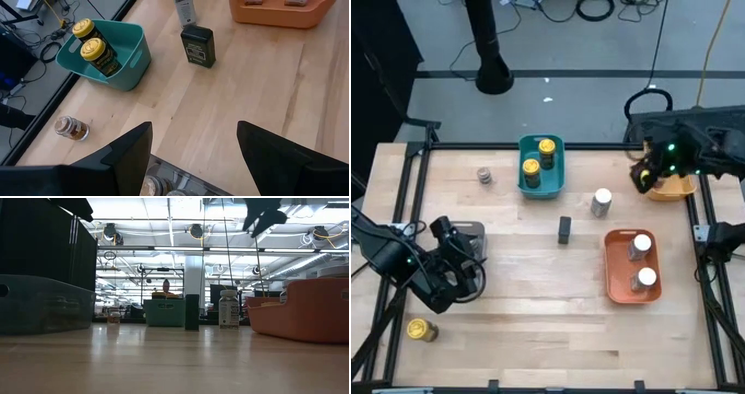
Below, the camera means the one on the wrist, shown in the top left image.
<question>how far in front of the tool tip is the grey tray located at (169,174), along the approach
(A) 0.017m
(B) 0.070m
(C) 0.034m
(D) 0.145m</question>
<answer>D</answer>
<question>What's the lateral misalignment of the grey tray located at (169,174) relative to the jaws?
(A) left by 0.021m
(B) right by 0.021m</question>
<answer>A</answer>
